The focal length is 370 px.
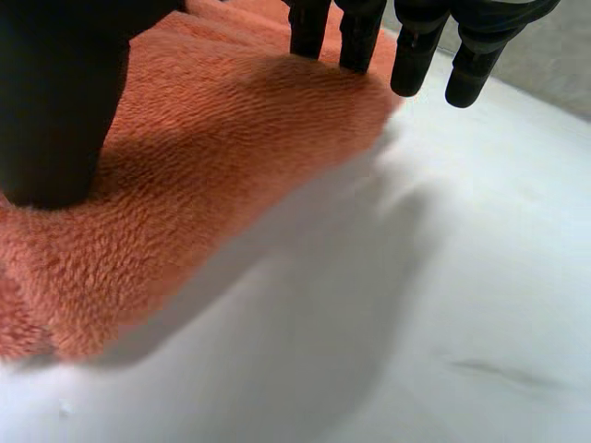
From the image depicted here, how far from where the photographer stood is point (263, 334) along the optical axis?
0.400 feet

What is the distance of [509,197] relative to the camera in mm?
235

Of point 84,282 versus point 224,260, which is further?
point 224,260

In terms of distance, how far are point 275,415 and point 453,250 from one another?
4.66 inches

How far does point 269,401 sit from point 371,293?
58 millimetres

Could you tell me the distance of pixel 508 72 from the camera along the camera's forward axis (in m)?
0.528

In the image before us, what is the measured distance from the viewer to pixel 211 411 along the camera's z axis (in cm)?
10.3

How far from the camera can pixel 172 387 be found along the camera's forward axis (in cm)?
10.5

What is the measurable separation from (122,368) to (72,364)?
14 mm

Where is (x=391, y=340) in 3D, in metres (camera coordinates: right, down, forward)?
(0.036, 0.044, 0.131)

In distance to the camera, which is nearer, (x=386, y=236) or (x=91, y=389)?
(x=91, y=389)

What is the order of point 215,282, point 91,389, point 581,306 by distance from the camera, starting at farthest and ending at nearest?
point 581,306, point 215,282, point 91,389

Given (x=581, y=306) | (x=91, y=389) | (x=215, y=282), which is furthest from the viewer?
(x=581, y=306)

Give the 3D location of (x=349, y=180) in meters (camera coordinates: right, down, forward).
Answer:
(0.031, -0.021, 0.199)

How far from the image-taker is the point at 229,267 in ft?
0.453

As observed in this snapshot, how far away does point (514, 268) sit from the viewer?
0.586ft

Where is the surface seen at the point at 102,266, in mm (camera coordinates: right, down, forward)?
(-57, 14, 109)

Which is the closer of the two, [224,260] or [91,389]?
[91,389]

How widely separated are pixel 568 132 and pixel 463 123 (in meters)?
0.179

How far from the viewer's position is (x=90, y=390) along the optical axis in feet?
0.331

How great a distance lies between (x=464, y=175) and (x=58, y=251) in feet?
0.757

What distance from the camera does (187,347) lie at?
0.114 meters

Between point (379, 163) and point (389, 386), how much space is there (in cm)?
13.9
